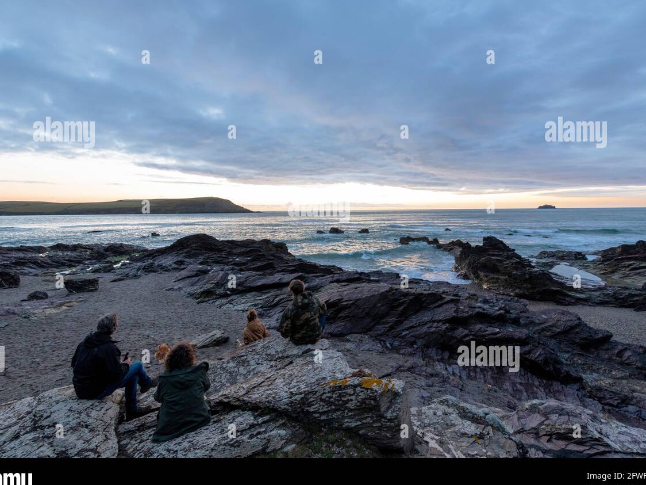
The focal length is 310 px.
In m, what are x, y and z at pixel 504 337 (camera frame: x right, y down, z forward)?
(6.70, 3.51, 11.56)

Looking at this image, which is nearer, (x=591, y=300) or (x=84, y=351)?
(x=84, y=351)

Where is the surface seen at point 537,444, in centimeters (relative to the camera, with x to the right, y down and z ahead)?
(381, 360, 563)

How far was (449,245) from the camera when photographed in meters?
55.7

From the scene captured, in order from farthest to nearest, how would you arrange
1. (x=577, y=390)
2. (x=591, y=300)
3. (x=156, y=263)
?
1. (x=156, y=263)
2. (x=591, y=300)
3. (x=577, y=390)

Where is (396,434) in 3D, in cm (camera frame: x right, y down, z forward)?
(121, 317, 520)

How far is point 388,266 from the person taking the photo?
40.0m

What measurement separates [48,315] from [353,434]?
18.7 meters

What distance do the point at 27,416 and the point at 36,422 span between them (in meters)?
0.27

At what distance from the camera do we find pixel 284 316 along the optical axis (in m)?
7.83

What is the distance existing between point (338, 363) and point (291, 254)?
4065 centimetres

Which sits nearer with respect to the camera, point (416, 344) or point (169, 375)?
point (169, 375)

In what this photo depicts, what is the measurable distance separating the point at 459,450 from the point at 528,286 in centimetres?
2144

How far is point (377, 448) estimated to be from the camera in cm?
518

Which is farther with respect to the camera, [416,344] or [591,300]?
[591,300]

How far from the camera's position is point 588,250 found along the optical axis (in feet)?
171

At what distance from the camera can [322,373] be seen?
5758mm

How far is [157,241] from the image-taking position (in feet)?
236

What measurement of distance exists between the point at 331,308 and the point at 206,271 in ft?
54.4

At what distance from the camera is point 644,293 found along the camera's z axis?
2044 cm

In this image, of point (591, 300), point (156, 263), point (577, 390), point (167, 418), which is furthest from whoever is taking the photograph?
point (156, 263)

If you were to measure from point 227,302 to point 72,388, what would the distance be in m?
13.3
